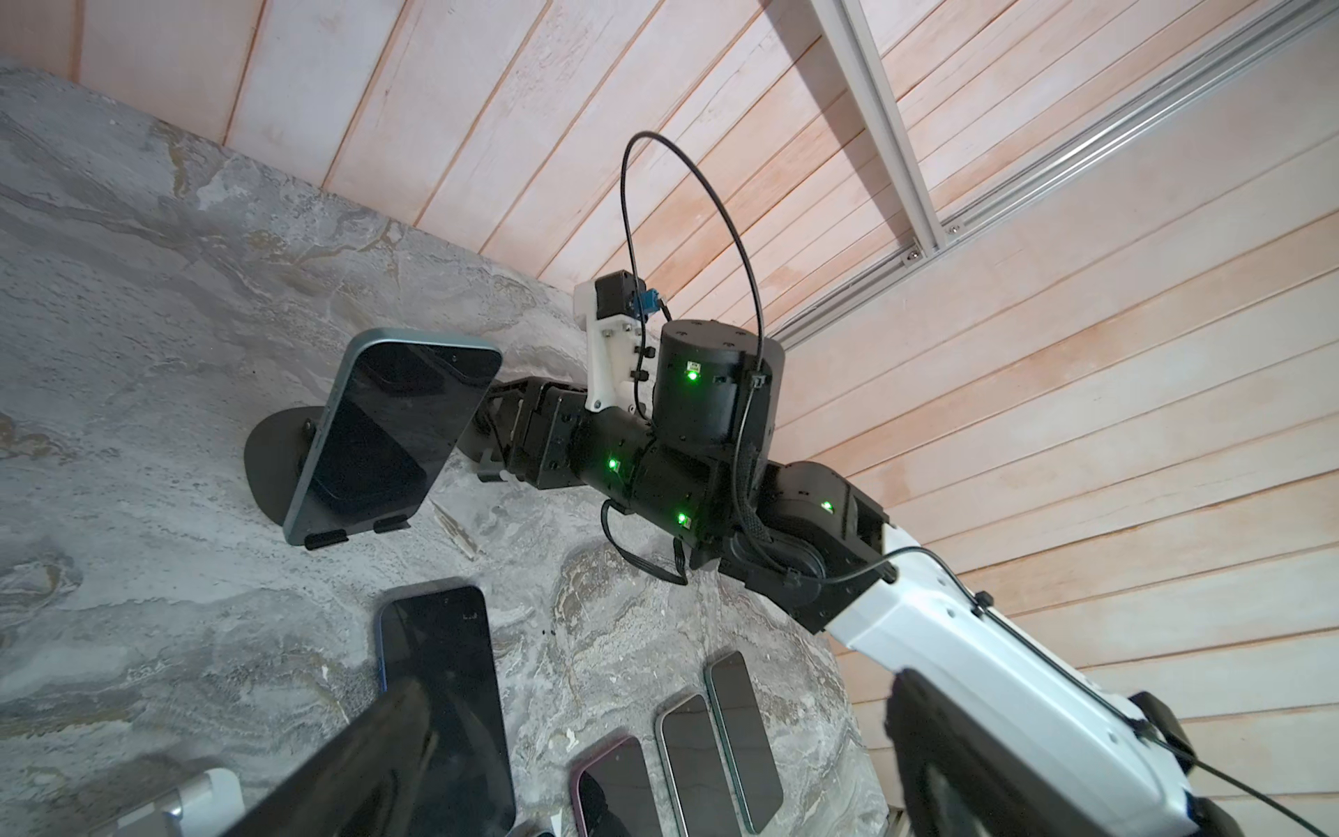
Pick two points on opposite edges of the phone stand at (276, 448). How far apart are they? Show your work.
Physical span: about 6.1 cm
Opposite edges: (257, 505), (290, 408)
Span in pixels = sqrt((290 - 257)^2 + (505 - 408)^2) = 102 px
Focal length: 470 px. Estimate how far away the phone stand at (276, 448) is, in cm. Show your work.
Distance from the camera = focal length * physical span / span in pixels = 470 * 6.1 / 102 = 28.1 cm
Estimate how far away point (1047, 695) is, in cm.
24.3
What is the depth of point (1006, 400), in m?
0.692
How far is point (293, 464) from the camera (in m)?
0.294
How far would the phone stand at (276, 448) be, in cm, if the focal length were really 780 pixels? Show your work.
Distance from the camera = focal length * physical span / span in pixels = 780 * 6.1 / 102 = 46.6 cm
